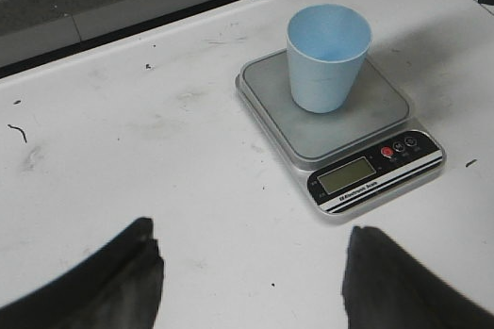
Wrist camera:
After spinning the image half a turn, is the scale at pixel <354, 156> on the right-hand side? No.
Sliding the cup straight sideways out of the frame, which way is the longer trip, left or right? Left.
